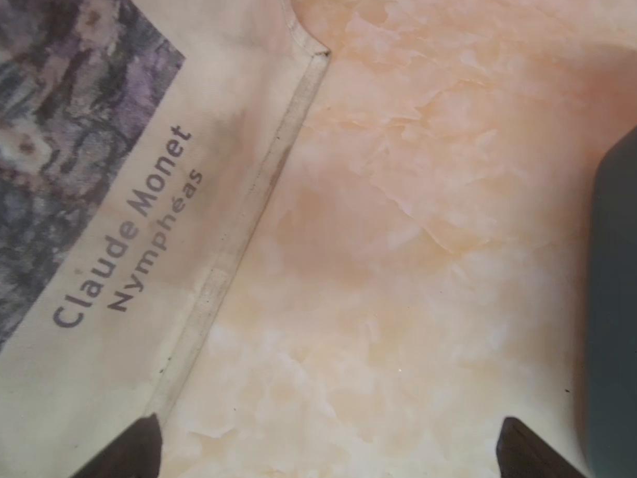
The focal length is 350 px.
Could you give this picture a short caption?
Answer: Claude Monet Nymphéas fabric item on a marbled surface
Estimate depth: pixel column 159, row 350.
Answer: Along the camera's viewing axis, pixel column 159, row 350 is 207 mm out.
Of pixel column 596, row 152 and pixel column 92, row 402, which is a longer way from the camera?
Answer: Between pixel column 596, row 152 and pixel column 92, row 402, the one lying at greater depth is pixel column 596, row 152.
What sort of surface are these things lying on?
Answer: They are on a glossy, marble-patterned surface in peach and cream tones.
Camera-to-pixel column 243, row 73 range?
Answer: Seen from the camera, pixel column 243, row 73 lies at a depth of 207 mm.
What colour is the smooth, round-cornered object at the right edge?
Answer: Dark grey
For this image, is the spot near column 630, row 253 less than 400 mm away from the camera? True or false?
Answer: true
